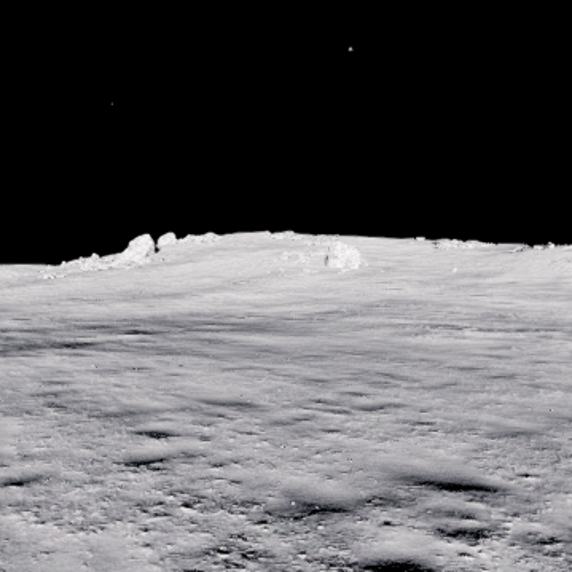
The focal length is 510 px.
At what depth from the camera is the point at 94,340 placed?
16.6 meters

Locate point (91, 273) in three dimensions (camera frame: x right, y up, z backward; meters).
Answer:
(-19.13, 1.18, -48.88)

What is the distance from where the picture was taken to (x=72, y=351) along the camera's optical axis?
46.3 ft

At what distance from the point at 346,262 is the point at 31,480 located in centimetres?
3911

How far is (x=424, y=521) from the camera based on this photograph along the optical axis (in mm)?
4787

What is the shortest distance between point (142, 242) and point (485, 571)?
54991 mm

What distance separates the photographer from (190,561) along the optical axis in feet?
13.0

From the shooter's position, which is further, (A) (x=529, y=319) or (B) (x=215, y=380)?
(A) (x=529, y=319)

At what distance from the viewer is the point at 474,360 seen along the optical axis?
1351 cm

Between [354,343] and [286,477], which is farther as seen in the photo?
[354,343]

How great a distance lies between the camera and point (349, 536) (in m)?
4.46

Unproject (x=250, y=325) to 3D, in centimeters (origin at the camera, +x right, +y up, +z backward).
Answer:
(-149, -165, -2085)

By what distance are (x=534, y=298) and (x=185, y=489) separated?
28.3 meters

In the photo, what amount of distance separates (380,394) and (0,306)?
31.4m

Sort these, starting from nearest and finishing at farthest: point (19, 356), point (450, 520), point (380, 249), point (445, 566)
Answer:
point (445, 566) < point (450, 520) < point (19, 356) < point (380, 249)

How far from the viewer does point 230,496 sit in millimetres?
5159

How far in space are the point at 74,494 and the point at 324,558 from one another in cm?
260

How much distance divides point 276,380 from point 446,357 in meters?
5.45

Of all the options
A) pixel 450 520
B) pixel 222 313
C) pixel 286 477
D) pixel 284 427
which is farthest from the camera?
pixel 222 313

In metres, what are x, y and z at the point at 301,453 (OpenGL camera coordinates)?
(0.18, -2.11, -6.50)

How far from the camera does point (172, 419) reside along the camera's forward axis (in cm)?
775

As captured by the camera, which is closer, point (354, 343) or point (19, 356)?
point (19, 356)

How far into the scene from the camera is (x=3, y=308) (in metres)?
32.2
